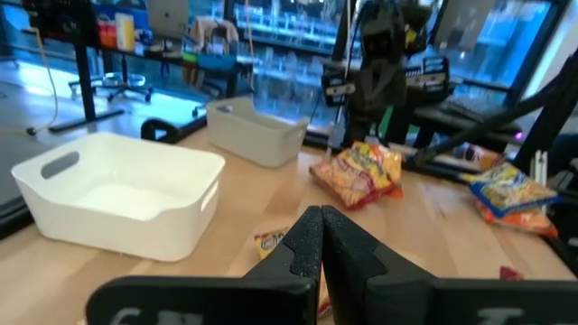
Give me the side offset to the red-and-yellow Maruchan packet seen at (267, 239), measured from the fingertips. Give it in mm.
40 mm left

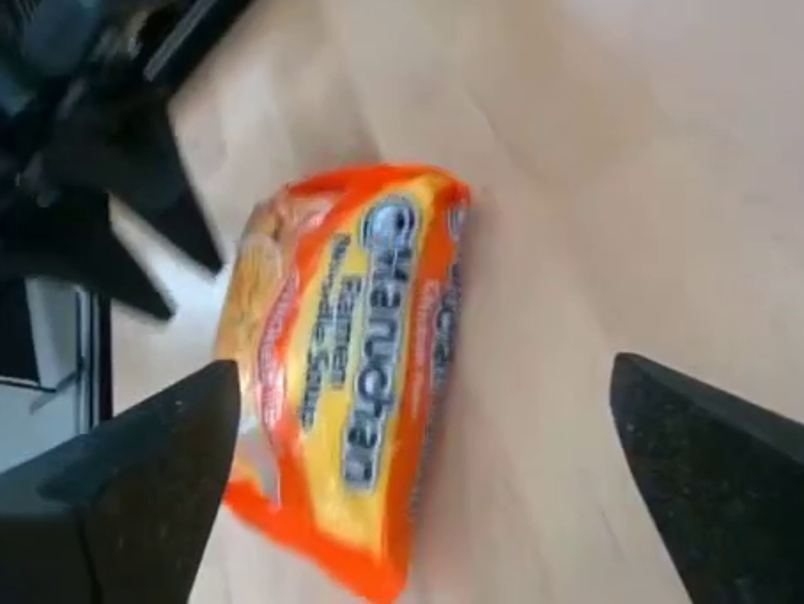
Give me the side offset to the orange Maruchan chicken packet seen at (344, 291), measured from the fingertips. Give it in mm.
21 mm left

